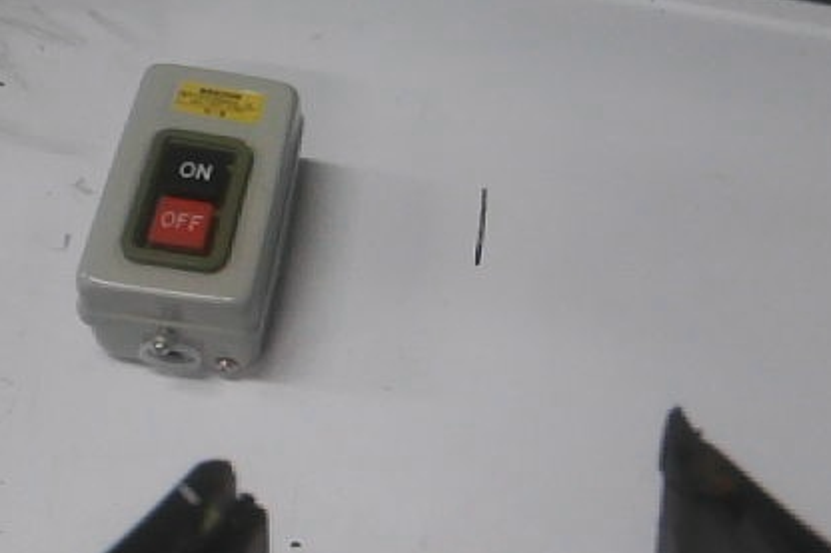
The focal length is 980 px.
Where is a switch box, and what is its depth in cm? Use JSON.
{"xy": [184, 250], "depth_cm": 30.8}
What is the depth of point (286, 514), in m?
0.32
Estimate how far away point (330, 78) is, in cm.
42.4
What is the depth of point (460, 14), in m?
0.46
